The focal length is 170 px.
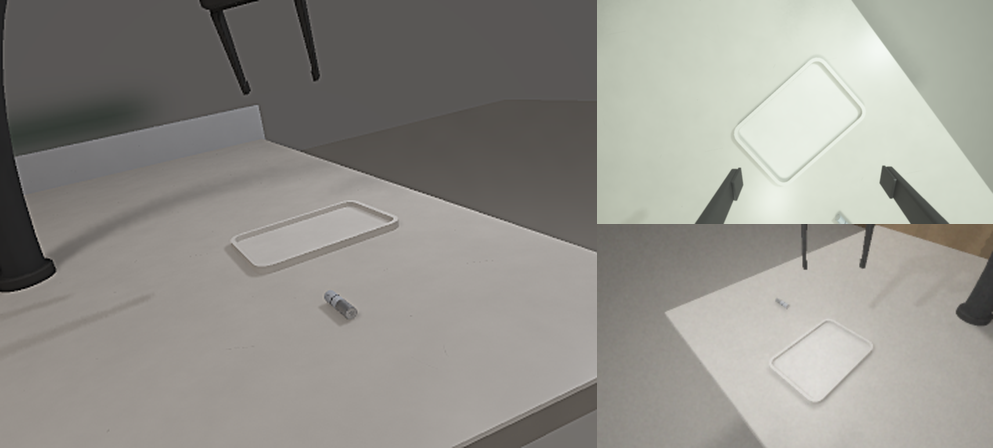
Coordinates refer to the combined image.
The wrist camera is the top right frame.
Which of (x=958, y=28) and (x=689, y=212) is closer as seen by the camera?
(x=689, y=212)

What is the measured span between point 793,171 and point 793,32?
0.936 ft

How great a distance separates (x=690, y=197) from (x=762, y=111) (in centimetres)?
23.7

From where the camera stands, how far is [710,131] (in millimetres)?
352

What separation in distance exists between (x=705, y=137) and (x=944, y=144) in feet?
1.65

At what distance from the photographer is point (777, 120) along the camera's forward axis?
350 mm

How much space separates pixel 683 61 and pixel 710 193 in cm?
27.7

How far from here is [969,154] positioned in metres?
1.13

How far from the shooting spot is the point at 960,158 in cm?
36.5

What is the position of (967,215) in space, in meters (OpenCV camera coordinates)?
(0.376, 0.224, 0.372)

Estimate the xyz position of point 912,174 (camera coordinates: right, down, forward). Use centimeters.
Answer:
(25.2, 13.3, 36.5)

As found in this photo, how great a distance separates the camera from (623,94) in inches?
13.59

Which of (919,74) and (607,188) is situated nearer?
(607,188)

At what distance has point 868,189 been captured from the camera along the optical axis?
1.198 ft

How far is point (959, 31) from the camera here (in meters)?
1.08

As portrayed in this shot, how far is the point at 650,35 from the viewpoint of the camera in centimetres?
34.0

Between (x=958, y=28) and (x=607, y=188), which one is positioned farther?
(x=958, y=28)

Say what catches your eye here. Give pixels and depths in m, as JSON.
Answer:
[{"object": "tray", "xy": [800, 122], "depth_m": 0.351}]
